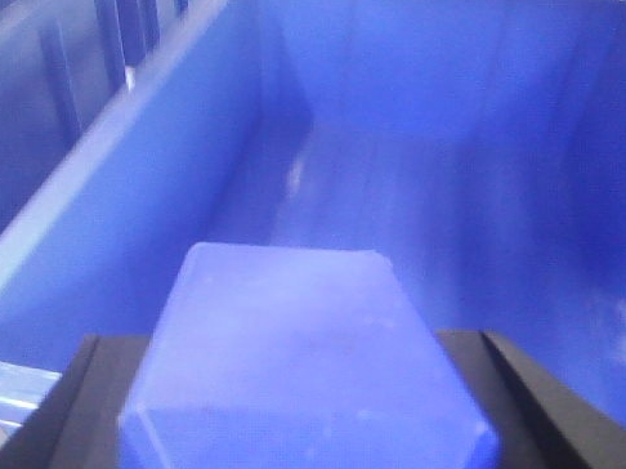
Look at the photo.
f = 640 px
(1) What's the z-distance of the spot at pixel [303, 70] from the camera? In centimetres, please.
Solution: 63.0 cm.
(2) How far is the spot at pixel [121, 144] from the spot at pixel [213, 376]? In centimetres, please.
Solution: 31.2 cm or so.
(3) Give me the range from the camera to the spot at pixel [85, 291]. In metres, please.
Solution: The camera is 0.346 m from the spot at pixel [85, 291].
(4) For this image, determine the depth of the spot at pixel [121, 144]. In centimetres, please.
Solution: It's roughly 36.2 cm from the lens.
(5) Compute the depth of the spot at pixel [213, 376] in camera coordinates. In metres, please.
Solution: Somewhere near 0.074 m.
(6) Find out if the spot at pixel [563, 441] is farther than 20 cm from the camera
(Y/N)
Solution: N
